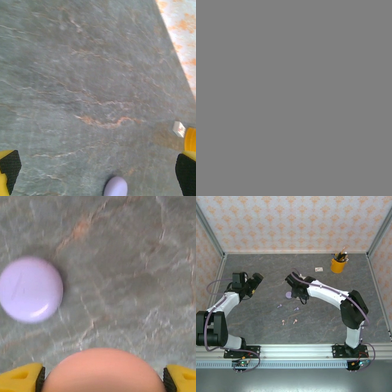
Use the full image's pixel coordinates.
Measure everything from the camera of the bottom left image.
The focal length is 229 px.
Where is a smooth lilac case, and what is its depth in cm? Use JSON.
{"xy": [30, 289], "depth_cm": 16.4}
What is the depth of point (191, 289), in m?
0.169
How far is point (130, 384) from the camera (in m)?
0.075
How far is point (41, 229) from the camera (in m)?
0.181
